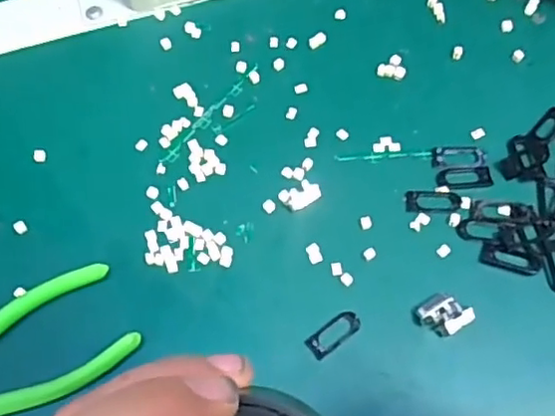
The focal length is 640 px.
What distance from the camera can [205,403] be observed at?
151mm

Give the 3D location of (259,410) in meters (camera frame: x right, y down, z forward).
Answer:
(-0.005, 0.053, 0.165)

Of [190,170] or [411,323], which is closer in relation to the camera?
[411,323]

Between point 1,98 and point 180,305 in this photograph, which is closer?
point 180,305

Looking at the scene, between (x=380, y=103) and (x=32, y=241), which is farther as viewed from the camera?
(x=380, y=103)

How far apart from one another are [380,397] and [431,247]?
81mm

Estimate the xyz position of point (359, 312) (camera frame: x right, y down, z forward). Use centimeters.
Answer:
(4.0, 5.2, 31.8)

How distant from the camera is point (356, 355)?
1.019 feet

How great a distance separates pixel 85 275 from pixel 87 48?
0.148 m

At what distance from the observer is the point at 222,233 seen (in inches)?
13.18

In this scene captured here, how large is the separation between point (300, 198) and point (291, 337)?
0.243ft

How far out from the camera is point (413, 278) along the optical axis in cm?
32.5

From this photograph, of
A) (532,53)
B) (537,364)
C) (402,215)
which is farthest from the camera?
(532,53)

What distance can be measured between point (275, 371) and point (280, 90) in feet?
0.531

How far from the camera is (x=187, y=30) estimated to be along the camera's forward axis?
0.387 m

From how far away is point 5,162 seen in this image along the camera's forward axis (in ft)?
1.145

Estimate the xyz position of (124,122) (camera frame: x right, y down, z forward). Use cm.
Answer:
(-8.8, -4.9, 36.2)

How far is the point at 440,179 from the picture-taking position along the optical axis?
0.348 meters

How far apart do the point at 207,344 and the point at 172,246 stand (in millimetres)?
55

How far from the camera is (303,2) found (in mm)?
396

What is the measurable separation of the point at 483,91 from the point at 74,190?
238 mm

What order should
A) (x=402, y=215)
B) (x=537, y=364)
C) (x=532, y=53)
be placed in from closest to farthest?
(x=537, y=364) < (x=402, y=215) < (x=532, y=53)

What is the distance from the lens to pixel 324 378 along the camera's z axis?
306 mm
